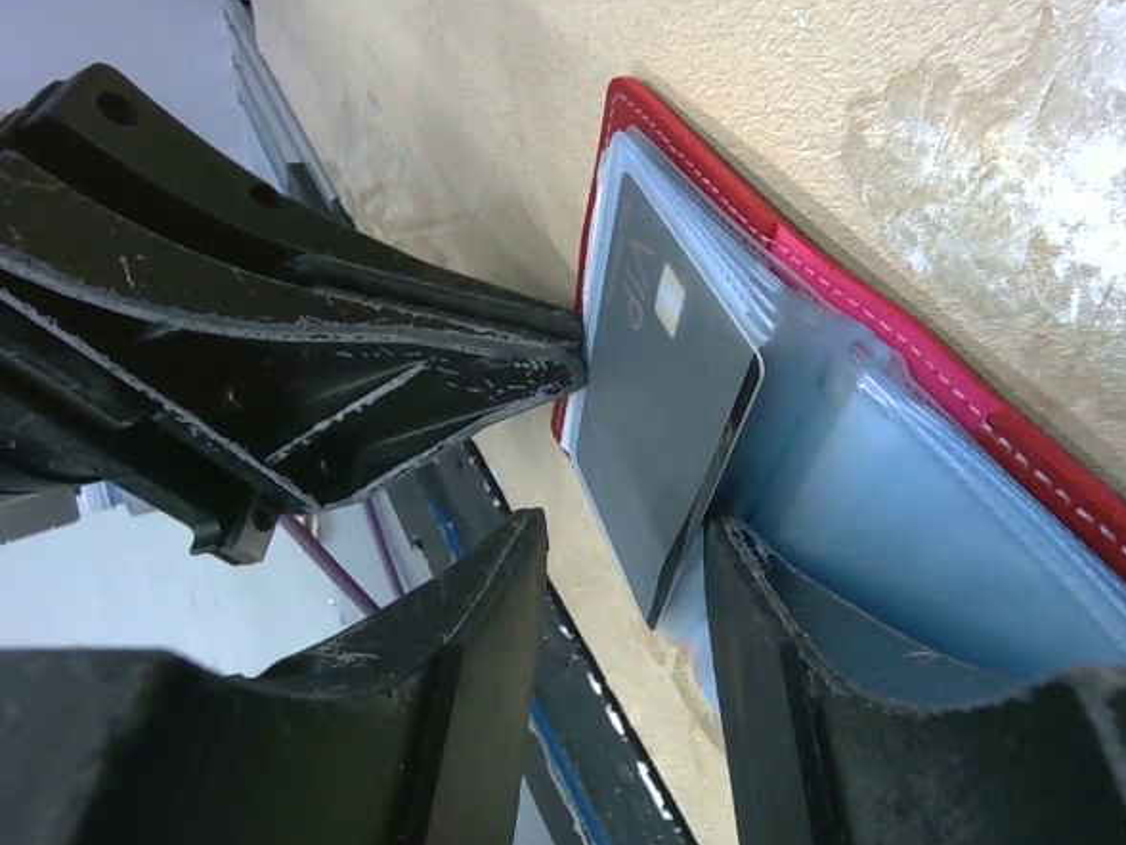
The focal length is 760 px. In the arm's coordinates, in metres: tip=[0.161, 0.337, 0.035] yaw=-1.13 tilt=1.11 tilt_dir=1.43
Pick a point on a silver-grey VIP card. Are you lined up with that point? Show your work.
Silver-grey VIP card: pixel (673, 383)
Where the gripper would land, going straight down: (668, 511)
Offset right in the image ≈ 0.002 m
Offset up in the image ≈ 0.029 m
Image right, in the arm's axes = (cos(yaw), sin(yaw)) = (cos(-1.13), sin(-1.13)) = (0.427, -0.904)
Image up, in the arm's axes = (-sin(yaw), cos(yaw)) = (0.904, 0.427)
Move = offset right × image right + offset up × image up = 0.002 × (0.427, -0.904) + 0.029 × (0.904, 0.427) = (0.027, 0.011) m
New position = tip + move = (0.161, 0.337) + (0.027, 0.011) = (0.188, 0.348) m
Distance to move = √(0.027² + 0.011²) = 0.029 m
Lined up (within 0.02 m)? 0.029 ≥ 0.02, so no
